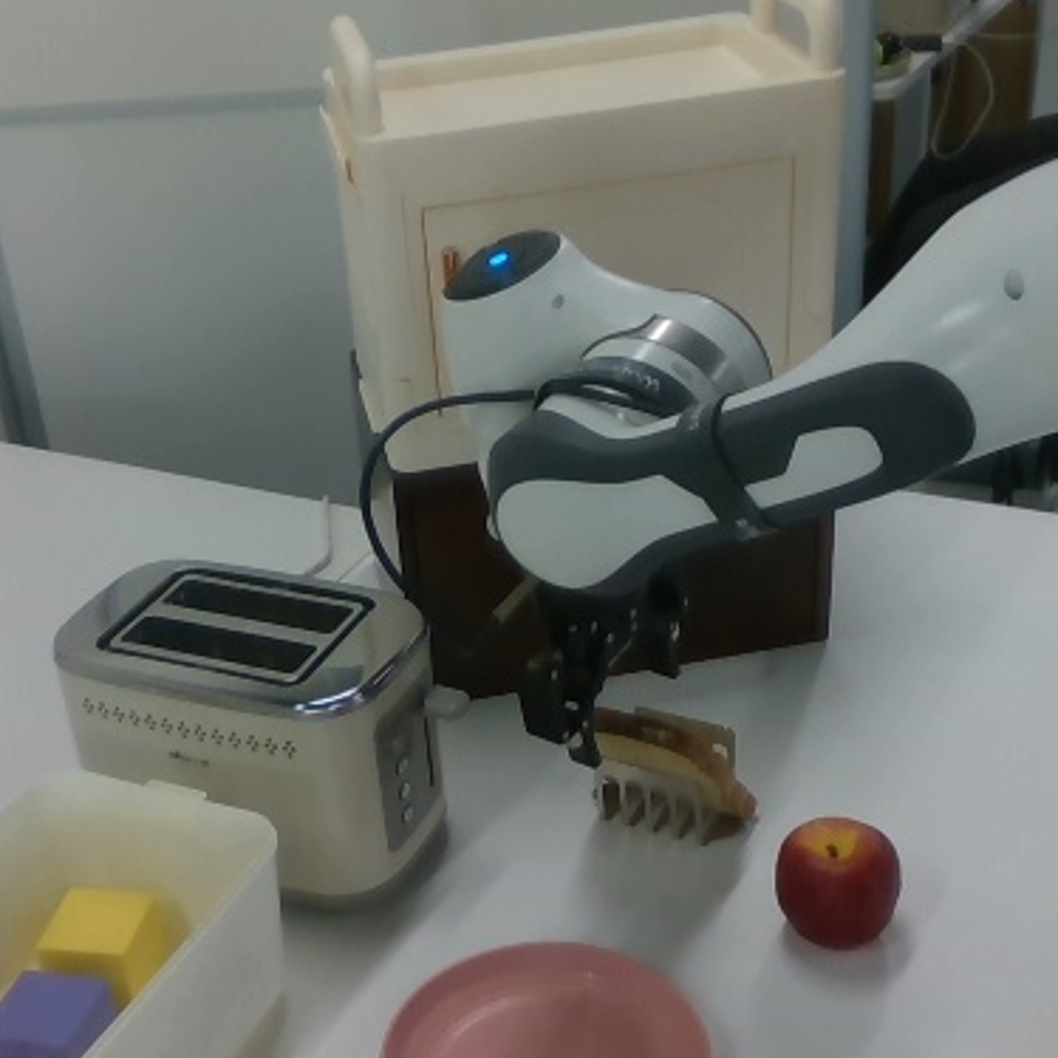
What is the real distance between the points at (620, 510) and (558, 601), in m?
0.218
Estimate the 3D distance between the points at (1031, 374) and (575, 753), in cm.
45.8
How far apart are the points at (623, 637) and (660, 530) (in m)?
0.274
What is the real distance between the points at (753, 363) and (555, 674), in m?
0.239
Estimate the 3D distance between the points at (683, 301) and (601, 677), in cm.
26.5
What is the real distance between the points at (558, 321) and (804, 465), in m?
0.196
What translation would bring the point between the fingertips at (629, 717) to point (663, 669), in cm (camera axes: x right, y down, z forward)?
2.5, -3.2, 1.8
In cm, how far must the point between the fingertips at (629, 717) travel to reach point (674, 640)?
5.8
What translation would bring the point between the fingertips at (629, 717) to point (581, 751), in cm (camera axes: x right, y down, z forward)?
-3.5, 2.0, -4.3
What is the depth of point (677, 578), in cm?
111.5
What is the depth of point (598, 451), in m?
0.817
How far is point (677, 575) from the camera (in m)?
1.113
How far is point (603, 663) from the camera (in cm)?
107.0
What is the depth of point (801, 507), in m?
0.777
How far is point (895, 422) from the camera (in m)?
0.726
